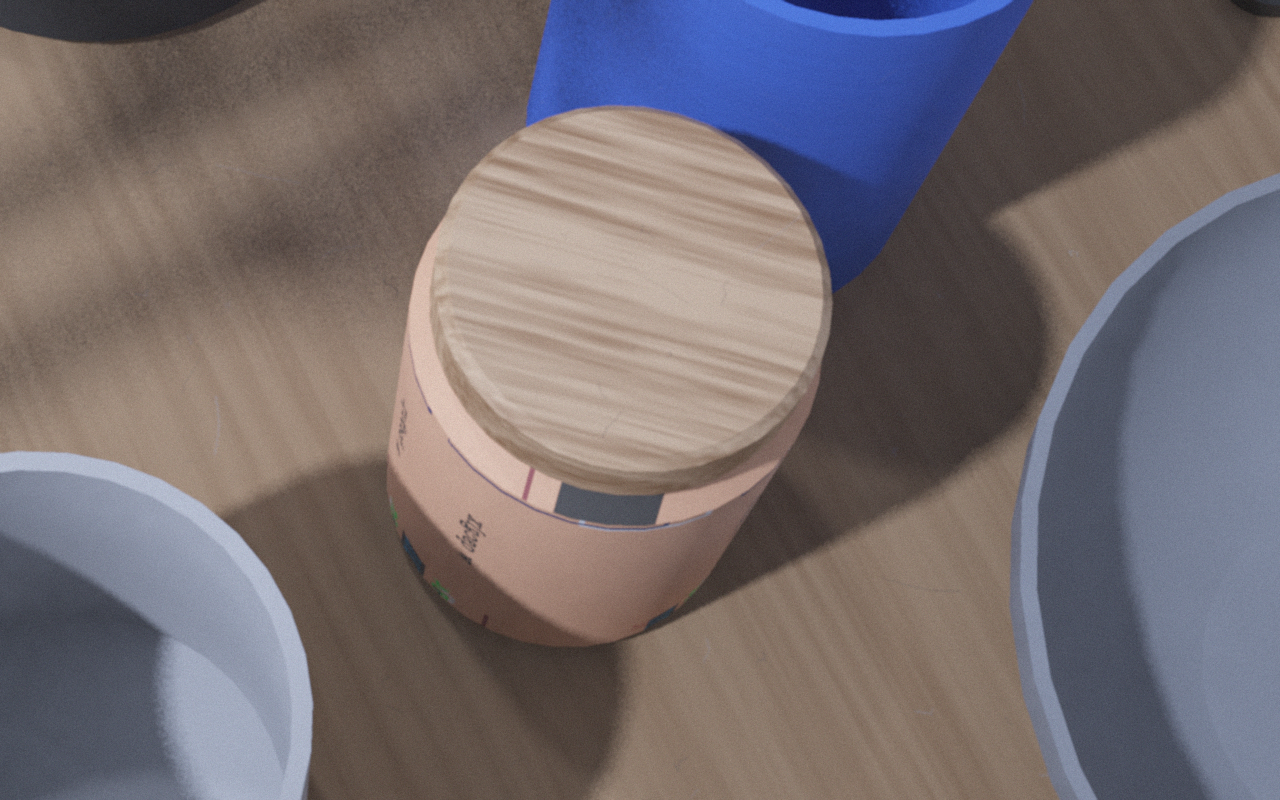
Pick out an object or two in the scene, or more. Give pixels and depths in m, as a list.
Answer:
- jar (601, 371): 0.327 m

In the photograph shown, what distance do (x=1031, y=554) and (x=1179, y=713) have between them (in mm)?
72

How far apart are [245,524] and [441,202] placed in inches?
3.20

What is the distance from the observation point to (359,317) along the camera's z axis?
43.2cm

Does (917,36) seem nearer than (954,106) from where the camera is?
Yes

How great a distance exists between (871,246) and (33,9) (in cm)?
17.8

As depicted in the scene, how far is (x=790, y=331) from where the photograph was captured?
335 millimetres

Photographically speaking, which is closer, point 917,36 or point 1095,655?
point 917,36

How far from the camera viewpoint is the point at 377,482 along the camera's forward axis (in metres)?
0.419

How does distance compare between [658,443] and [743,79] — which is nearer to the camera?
[658,443]

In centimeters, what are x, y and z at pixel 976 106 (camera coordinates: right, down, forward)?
(7.5, -6.6, 47.5)

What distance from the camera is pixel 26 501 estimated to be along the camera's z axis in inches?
13.15

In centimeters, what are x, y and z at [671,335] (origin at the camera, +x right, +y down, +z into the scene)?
(0.5, -1.0, 33.1)

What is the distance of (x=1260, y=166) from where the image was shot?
18.94 inches

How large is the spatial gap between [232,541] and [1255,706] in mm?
218

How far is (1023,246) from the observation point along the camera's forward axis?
463 millimetres

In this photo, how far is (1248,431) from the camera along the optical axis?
444 millimetres

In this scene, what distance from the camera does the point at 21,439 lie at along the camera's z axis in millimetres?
411
